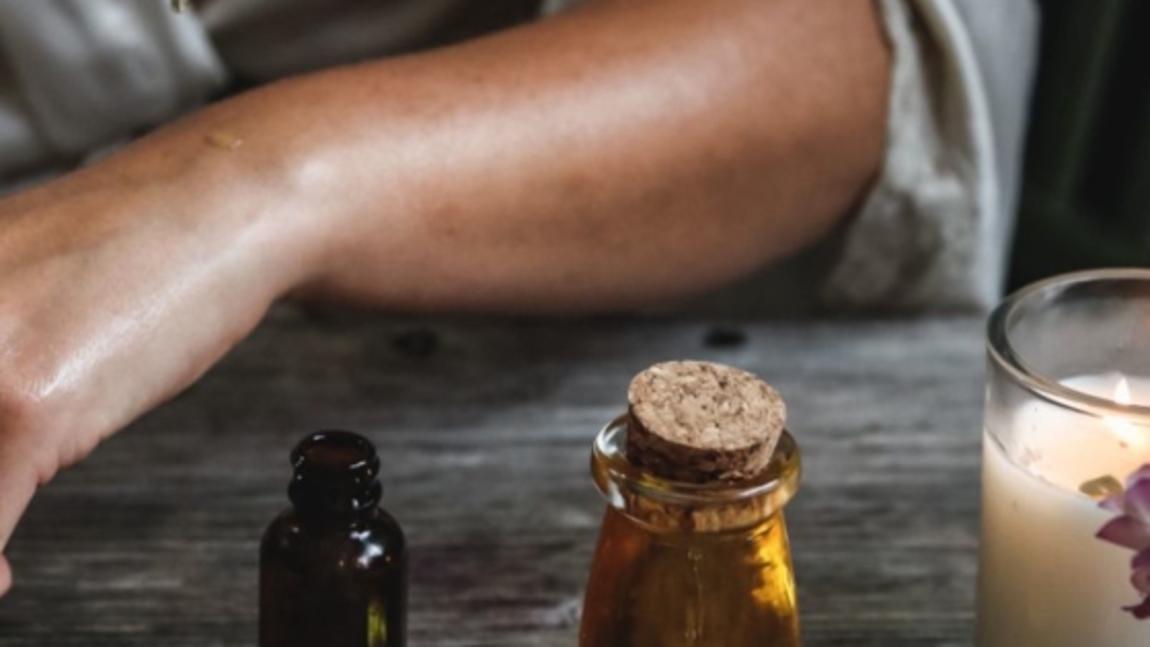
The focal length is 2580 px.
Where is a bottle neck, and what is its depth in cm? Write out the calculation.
Location: (335, 479)
Opposite edges: (331, 522), (339, 432)
Size in pixels = sqrt((339 - 331)**2 + (522 - 432)**2) = 90 px
Physical size ~ 1.9 cm
Depth = focal length * physical size / size in pixels = 2580 * 1.9 / 90 = 54.5 cm
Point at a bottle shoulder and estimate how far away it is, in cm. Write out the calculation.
Location: (337, 537)
Opposite edges: (265, 533), (405, 541)
Size in pixels = sqrt((405 - 265)**2 + (541 - 533)**2) = 140 px
Physical size ~ 2.9 cm
Depth = focal length * physical size / size in pixels = 2580 * 2.9 / 140 = 53.4 cm
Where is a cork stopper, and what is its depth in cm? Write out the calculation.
Location: (703, 422)
Opposite edges: (629, 417), (781, 428)
Size in pixels = sqrt((781 - 629)**2 + (428 - 417)**2) = 152 px
Physical size ~ 3.0 cm
Depth = focal length * physical size / size in pixels = 2580 * 3.0 / 152 = 50.9 cm
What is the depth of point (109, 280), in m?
0.578
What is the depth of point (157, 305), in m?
0.580
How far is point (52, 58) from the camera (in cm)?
81.3
